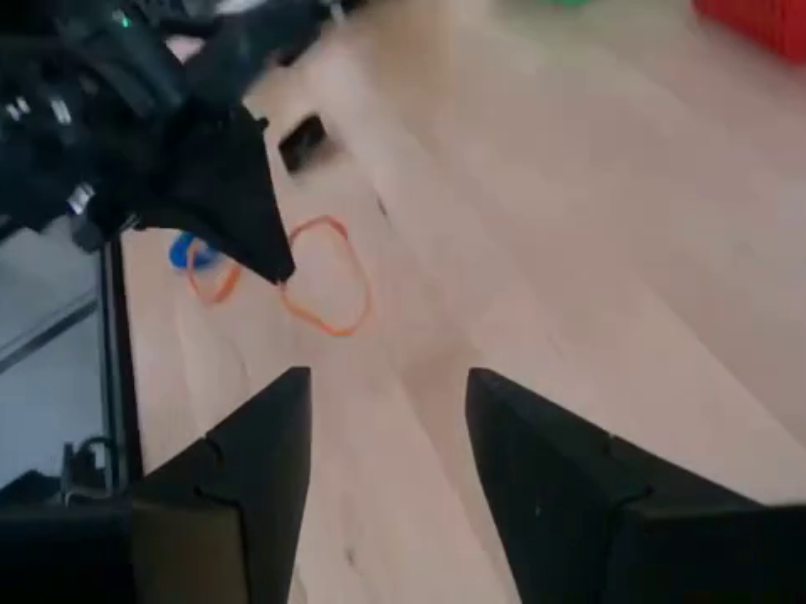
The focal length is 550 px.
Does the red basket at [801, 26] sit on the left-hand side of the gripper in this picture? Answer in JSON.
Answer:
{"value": false}
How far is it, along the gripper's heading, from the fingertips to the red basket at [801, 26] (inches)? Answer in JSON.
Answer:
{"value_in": 8.9}
